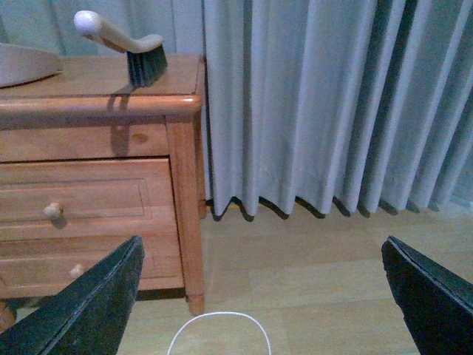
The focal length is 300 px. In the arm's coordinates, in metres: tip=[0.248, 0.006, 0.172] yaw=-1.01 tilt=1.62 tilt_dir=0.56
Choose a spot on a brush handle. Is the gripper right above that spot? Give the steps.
Brush handle: at (91, 26)
Spot straight below the gripper: below the picture
Gap right in the picture: about -0.169 m
Gap up in the picture: about 0.288 m
Picture right, in the arm's axes = (cos(yaw), sin(yaw)) = (cos(-1.01), sin(-1.01)) = (0.532, -0.847)
Picture up, in the arm's axes = (-sin(yaw), cos(yaw)) = (0.847, 0.532)
Move = gap right * picture right + gap up * picture up = -0.169 * (0.532, -0.847) + 0.288 * (0.847, 0.532) = (0.154, 0.296) m
New position = tip + move = (0.248, 0.006) + (0.154, 0.296) = (0.402, 0.302) m
Length of the move = sqrt(0.154^2 + 0.296^2) = 0.334 m
Lined up (within 0.02 m)? 0.334 >= 0.02, so no
